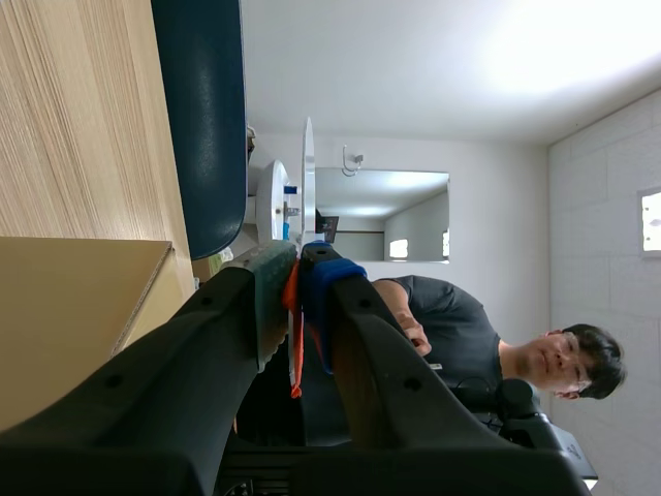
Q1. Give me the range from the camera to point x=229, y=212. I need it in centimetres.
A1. 59.8 centimetres

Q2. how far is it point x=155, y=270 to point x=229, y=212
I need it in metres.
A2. 0.438 metres

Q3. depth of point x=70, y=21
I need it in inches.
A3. 10.7 inches

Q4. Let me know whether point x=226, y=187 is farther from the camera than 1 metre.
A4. no

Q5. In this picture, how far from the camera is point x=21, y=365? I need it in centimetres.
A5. 12.8 centimetres

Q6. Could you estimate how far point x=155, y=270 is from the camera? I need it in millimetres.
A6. 171 millimetres

